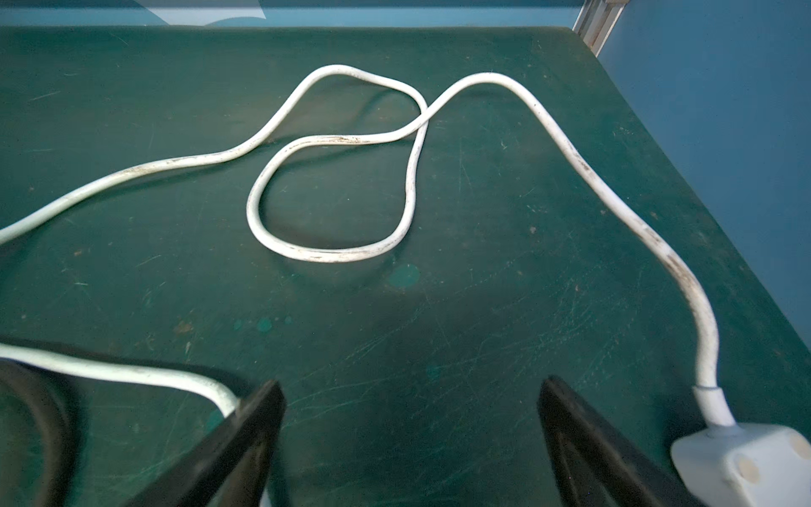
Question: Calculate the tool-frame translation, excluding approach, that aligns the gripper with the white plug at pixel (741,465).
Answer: Right: 14.0 cm, then down: 4.6 cm.

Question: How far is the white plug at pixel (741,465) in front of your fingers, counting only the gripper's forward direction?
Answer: About 0.6 cm.

